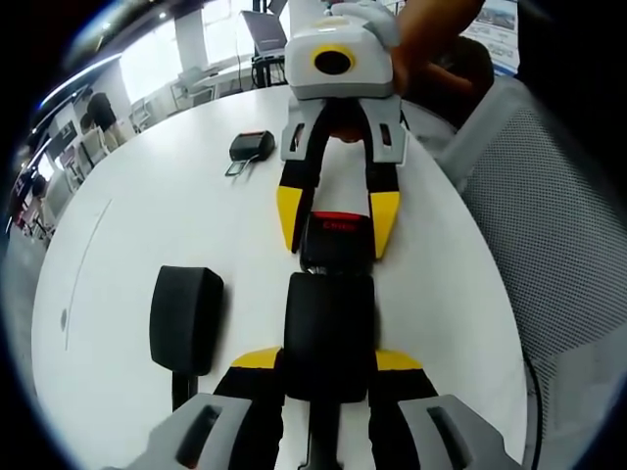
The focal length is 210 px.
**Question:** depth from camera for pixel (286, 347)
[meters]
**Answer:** ~0.099 m.

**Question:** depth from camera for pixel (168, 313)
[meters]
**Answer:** ~0.104 m.

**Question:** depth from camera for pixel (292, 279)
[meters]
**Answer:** ~0.122 m.

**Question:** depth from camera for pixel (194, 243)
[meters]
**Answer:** ~0.167 m.

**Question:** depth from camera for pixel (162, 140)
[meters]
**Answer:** ~0.329 m.

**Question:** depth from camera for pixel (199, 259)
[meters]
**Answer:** ~0.158 m.

